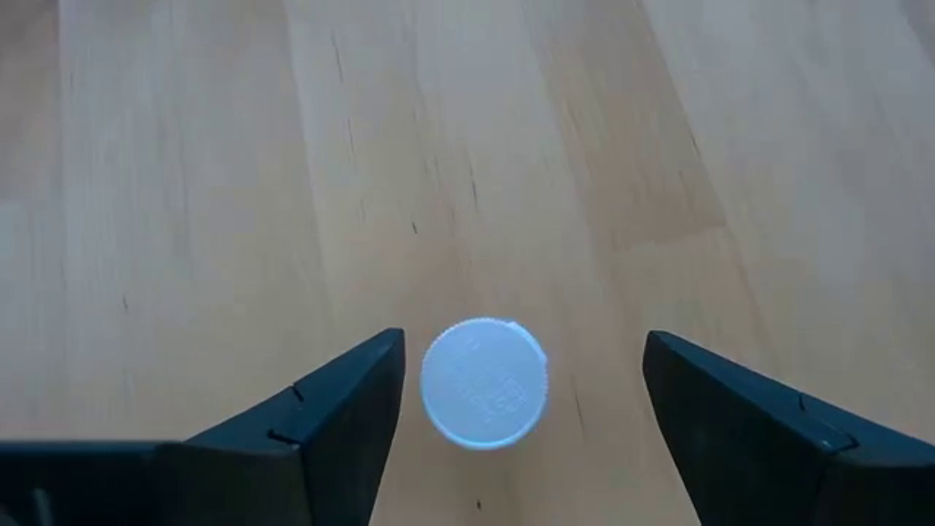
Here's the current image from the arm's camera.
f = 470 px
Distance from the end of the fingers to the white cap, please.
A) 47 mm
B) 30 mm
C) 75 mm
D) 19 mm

D)

